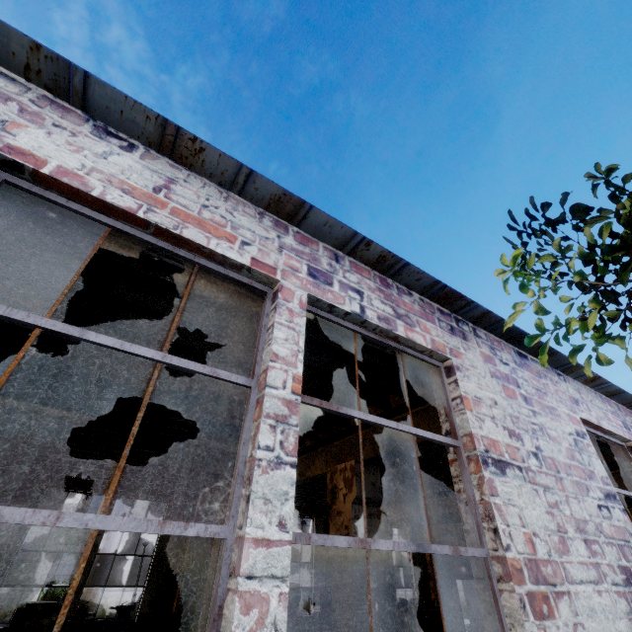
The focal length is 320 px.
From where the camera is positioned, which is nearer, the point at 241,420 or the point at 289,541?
the point at 289,541

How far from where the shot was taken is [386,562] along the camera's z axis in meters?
11.3

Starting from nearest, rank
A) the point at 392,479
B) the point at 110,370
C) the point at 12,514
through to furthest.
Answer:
1. the point at 12,514
2. the point at 110,370
3. the point at 392,479

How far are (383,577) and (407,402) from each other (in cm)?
988

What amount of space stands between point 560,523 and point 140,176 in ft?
14.4

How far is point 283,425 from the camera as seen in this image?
1.80m

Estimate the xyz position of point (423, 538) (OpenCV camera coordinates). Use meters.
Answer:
(5.60, 11.64, 16.52)

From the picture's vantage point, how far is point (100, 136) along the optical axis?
84.9 inches

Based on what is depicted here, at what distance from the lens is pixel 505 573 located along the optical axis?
2193mm

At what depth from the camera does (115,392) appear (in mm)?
4895

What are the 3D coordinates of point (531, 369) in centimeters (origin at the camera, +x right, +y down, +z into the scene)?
(288, 72, 421)

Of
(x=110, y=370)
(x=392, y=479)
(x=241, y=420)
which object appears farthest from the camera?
(x=392, y=479)

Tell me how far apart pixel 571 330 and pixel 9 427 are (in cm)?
929

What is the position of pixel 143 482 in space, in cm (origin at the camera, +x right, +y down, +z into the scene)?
(-572, 552, 1048)

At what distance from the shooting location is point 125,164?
2.16 m

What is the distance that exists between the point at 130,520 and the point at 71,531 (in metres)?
59.8

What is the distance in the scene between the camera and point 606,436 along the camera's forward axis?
189 inches

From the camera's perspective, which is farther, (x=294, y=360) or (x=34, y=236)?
(x=34, y=236)

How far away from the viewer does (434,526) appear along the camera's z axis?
1622cm

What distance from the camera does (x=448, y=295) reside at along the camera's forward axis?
3541 mm

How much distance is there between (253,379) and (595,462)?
443 centimetres

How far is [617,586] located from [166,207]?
4.84 meters

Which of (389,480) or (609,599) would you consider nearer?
(609,599)
